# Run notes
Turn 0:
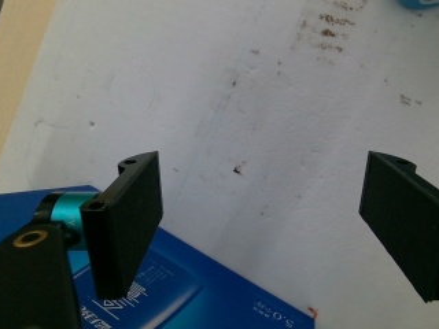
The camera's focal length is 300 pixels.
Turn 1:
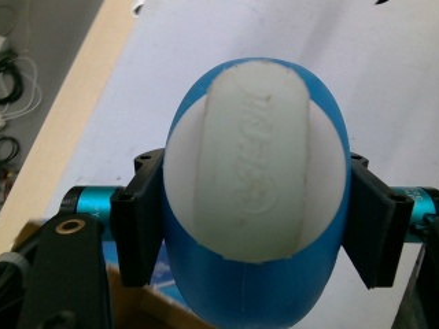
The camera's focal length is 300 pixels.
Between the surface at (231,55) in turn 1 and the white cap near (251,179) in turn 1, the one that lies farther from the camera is the surface at (231,55) in turn 1.
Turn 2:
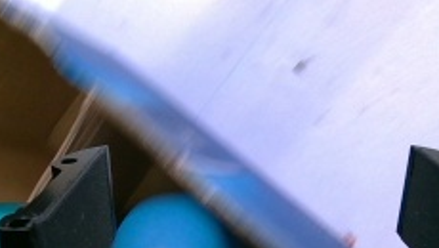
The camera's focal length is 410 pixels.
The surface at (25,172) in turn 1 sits 19 inches from the camera.
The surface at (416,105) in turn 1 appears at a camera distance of 16 inches.
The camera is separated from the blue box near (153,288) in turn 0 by 8 inches.
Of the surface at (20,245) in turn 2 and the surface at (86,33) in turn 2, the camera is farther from the surface at (86,33) in turn 2.
